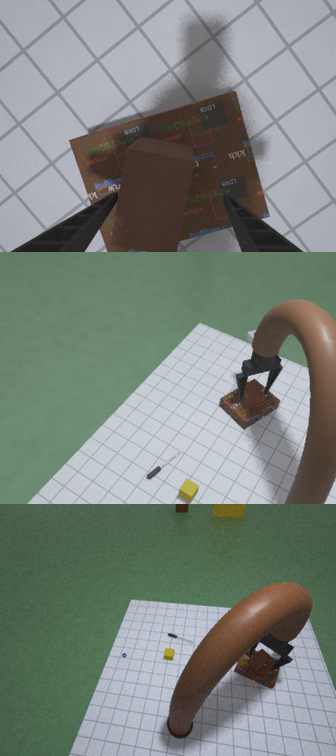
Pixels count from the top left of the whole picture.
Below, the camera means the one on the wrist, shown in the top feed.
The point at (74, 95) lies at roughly 22 cm from the camera.
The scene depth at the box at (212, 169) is 18 cm.
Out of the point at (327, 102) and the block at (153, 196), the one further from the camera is the point at (327, 102).
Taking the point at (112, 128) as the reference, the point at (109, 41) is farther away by 3 cm.
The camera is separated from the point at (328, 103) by 20 cm.
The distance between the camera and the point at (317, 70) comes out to 20 cm.
